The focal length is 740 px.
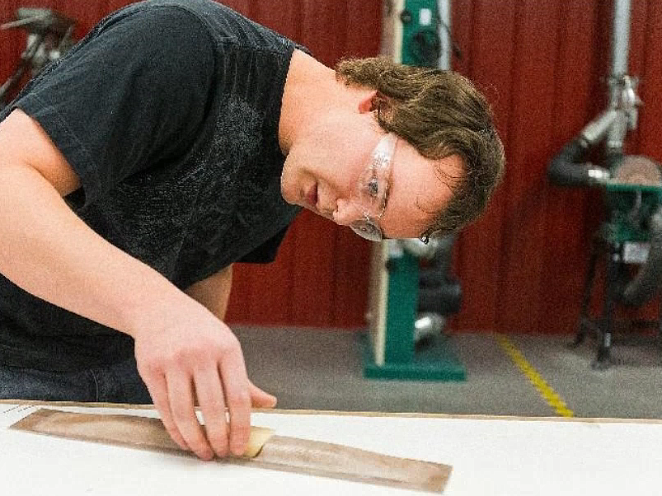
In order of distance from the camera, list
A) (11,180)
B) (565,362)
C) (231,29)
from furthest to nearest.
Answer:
(565,362), (231,29), (11,180)

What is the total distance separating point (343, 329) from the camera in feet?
13.8

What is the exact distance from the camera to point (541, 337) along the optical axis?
4.23 m

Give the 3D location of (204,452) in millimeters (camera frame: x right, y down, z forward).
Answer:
(-152, 246, 889)

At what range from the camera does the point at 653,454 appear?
1008mm

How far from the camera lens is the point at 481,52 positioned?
13.2 feet

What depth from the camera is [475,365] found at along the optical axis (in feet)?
12.0

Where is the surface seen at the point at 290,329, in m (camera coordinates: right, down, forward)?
(-0.23, 0.46, 4.17)

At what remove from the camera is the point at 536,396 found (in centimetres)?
321

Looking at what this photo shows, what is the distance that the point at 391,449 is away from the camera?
0.97 m

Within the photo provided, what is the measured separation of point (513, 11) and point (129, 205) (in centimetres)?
344

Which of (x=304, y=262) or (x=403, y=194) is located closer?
(x=403, y=194)

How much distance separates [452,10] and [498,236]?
126cm

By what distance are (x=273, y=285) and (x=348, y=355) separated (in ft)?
2.21

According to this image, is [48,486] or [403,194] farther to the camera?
[403,194]

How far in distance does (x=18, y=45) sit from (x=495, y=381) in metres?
3.01

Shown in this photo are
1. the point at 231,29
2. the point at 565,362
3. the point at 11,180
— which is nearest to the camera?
the point at 11,180

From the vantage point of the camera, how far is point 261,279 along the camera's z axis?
4.15 metres

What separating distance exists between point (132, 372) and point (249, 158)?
48 cm

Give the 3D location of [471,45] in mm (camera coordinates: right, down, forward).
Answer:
(759, -1096, 4030)

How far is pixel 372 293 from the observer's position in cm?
385

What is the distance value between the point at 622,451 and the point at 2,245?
0.83 meters

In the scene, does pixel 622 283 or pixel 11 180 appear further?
pixel 622 283
